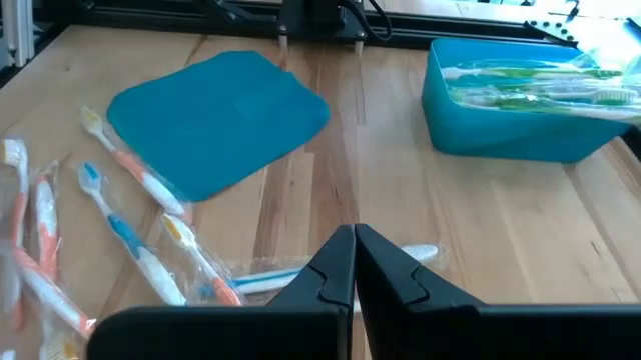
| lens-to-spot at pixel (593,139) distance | 316 mm |
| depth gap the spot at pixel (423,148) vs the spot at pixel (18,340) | 142 mm |
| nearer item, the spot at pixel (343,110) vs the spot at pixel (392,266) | the spot at pixel (392,266) |
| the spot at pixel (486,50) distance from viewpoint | 367 mm |
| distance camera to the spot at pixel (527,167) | 342 mm |
